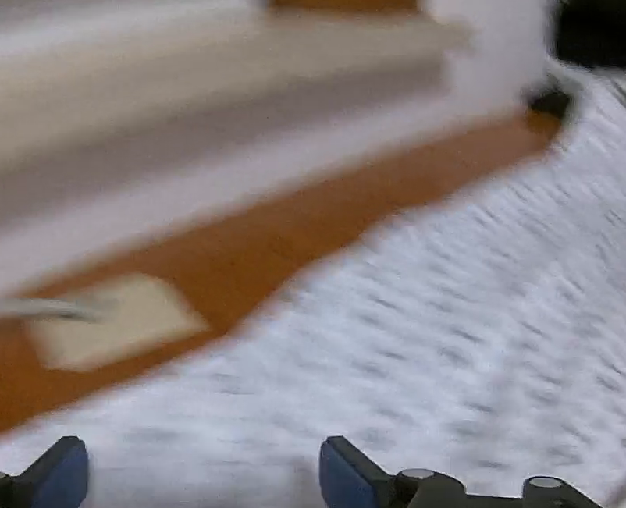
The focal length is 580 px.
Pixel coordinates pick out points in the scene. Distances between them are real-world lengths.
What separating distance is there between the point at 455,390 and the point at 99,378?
0.14 metres

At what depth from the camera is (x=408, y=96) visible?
481 mm

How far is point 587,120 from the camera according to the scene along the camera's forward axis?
566 mm

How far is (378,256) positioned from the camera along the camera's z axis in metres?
0.30

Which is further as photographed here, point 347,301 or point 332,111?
point 332,111

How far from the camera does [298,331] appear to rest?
0.24m

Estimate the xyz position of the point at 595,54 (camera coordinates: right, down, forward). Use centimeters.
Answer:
(36.1, -25.0, 64.2)

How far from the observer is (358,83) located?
431mm

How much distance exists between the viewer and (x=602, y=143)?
0.52 metres

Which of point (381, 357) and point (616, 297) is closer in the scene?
point (381, 357)

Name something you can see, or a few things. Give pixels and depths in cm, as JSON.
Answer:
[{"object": "pale card", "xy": [113, 320], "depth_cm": 26.6}]

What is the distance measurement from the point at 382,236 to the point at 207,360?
0.442ft

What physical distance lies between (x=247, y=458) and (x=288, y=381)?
3.9cm

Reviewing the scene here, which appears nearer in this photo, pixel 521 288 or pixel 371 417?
pixel 371 417

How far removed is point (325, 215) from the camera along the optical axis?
1.222ft

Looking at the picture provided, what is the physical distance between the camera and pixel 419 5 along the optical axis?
0.43m

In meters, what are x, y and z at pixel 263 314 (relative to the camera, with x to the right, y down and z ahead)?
(-0.022, 0.026, 0.256)
